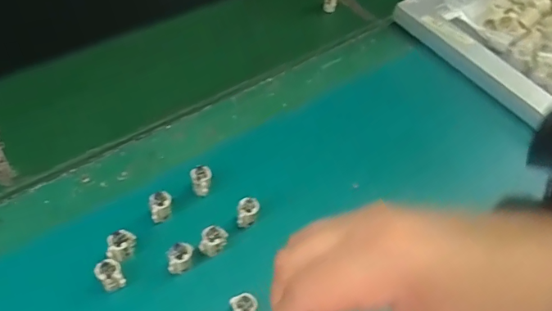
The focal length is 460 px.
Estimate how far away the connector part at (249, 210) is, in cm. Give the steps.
Endpoints: (246, 197), (246, 227)
Actual size ≈ 2.3 cm
Apparent size = 227 − 197 = 30 px
Depth = focal length × actual size / apparent size = 460 × 2.3 / 30 = 35.3 cm
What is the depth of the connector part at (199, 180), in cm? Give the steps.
Endpoints: (201, 165), (201, 196)
Actual size ≈ 2.5 cm
Apparent size = 196 − 165 = 31 px
Depth = focal length × actual size / apparent size = 460 × 2.5 / 31 = 37.1 cm
